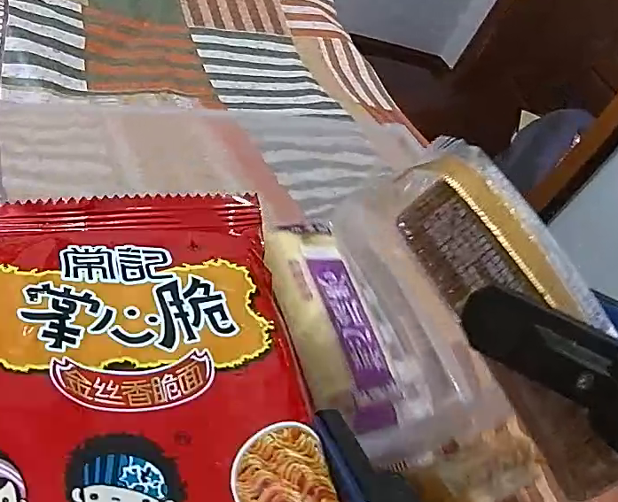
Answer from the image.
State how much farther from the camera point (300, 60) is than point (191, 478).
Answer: 48.3 centimeters.
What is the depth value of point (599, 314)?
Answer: 14.7 centimeters.
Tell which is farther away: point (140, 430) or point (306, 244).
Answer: Point (306, 244).
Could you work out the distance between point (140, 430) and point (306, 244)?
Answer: 19.1 centimeters.
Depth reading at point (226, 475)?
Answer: 9.1 centimeters.
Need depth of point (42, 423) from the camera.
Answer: 8.3 centimeters.
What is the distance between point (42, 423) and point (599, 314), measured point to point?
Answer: 14.9 centimeters.
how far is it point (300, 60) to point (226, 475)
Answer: 53.9 centimeters.
